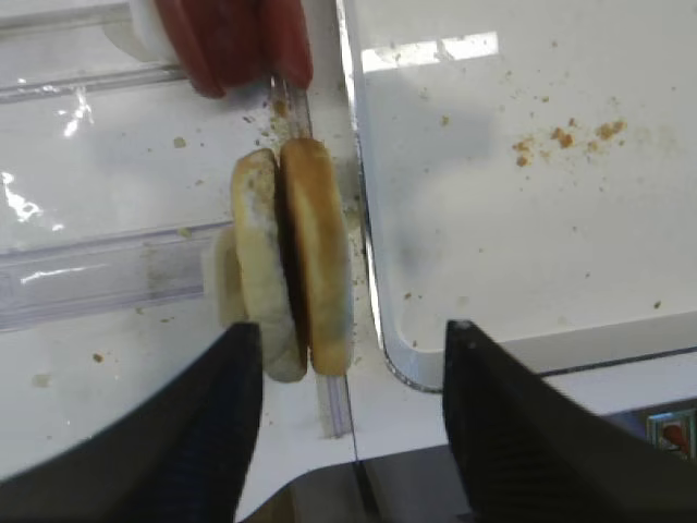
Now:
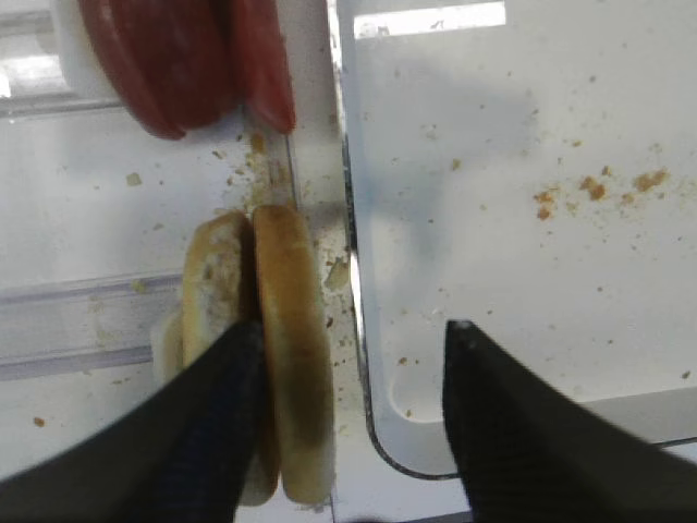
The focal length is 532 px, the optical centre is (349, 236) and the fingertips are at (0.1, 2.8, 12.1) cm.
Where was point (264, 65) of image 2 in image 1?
[289, 23]
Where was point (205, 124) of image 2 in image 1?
[241, 84]
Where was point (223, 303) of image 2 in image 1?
[263, 204]
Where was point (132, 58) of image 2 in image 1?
[188, 19]
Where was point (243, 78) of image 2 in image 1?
[271, 41]
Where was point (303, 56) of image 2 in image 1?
[315, 34]
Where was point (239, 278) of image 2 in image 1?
[273, 189]
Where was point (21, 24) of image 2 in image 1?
[90, 16]
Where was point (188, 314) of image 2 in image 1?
[238, 212]
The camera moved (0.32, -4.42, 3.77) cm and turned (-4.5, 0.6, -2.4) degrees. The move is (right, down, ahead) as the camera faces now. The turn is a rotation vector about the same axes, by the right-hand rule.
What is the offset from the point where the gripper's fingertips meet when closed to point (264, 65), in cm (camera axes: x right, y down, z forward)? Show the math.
Match in image 1: (289, 23)
Lens distortion: small
Without the rotation = (289, 23) rotated by (4.5, -0.6, 2.4) degrees = (291, -30)
Disparity in y = -30 - 65 = -95 px
Pixels from centre = -30 - 236 = -266 px
Depth = (focal length * move down - pixels from centre * move ahead) / disparity = (532 * (-4.42) - (-266) * 3.77) / (-95) = (-2351.44 - (-1002.82)) / (-95) = -1348.62 / (-95) = 14.2 cm
Right of the camera = (x - centre x) * depth / focal length = (264 - 349) * 14.2 / 532 = -2.3 cm
Down from the camera = (y - centre y) * depth / focal length = (65 - 236) * 14.2 / 532 = -4.6 cm
Offset = (right, down, depth) - fingertips = (-2.3, -4.6, 14.2) - (0.1, 2.8, 12.1) = (-2.4, -7.4, 2.1) cm
Would closing now pinch that exact spot? no
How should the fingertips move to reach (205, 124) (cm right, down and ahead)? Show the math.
Match in image 1: (241, 84)
Lens distortion: small
Without the rotation = (241, 84) rotated by (4.5, -0.6, 2.4) degrees = (240, 33)
Disparity in y = 33 - 124 = -91 px
Pixels from centre = 33 - 236 = -203 px
Depth = (focal length * move down - pixels from centre * move ahead) / disparity = (532 * (-4.42) - (-203) * 3.77) / (-91) = (-2351.44 - (-765.31)) / (-91) = -1586.13 / (-91) = 17.4 cm
Right of the camera = (x - centre x) * depth / focal length = (205 - 349) * 17.4 / 532 = -4.7 cm
Down from the camera = (y - centre y) * depth / focal length = (124 - 236) * 17.4 / 532 = -3.7 cm
Offset = (right, down, depth) - fingertips = (-4.7, -3.7, 17.4) - (0.1, 2.8, 12.1) = (-4.8, -6.5, 5.3) cm
Would closing now pinch that exact spot? no
